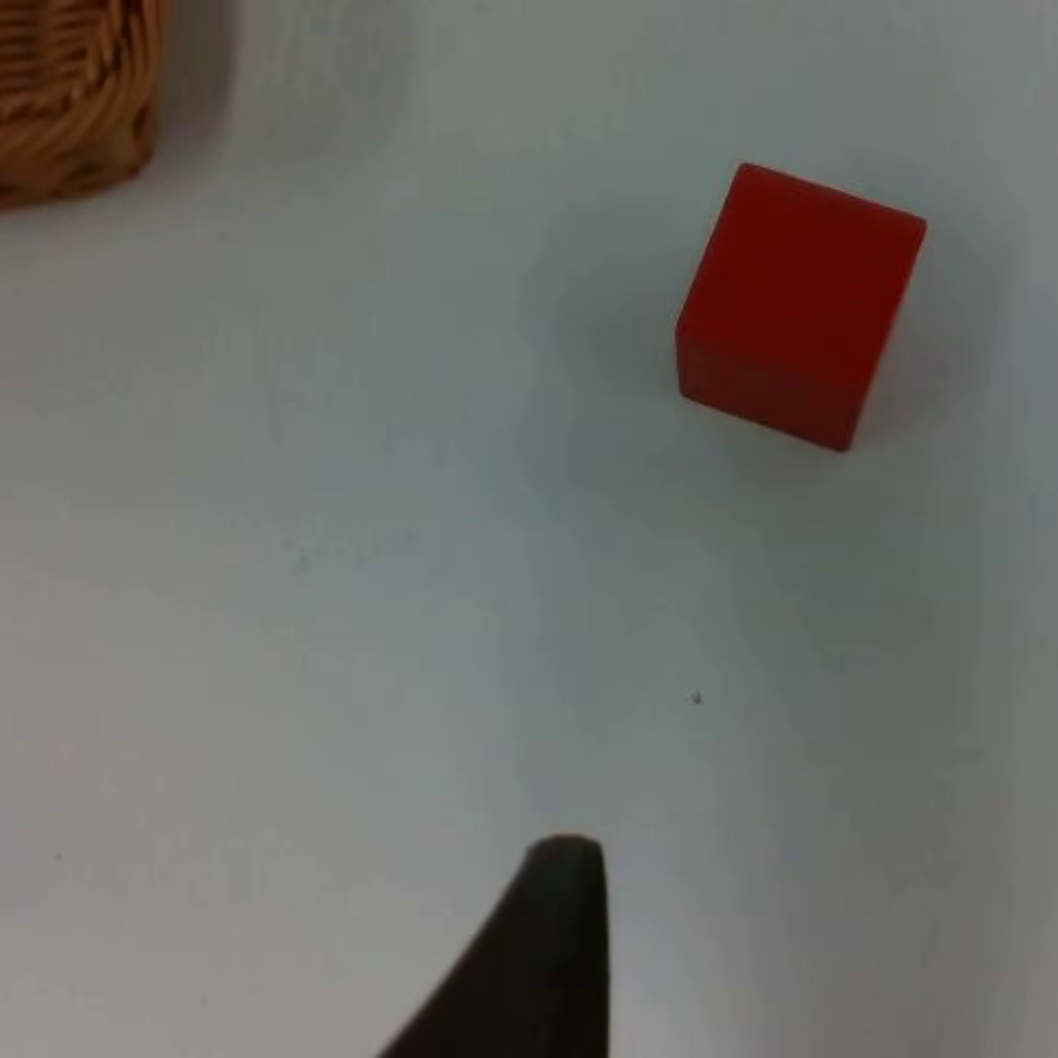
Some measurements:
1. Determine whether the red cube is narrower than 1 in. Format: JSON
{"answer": false}
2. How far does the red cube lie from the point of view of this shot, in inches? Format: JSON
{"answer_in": 12.9}
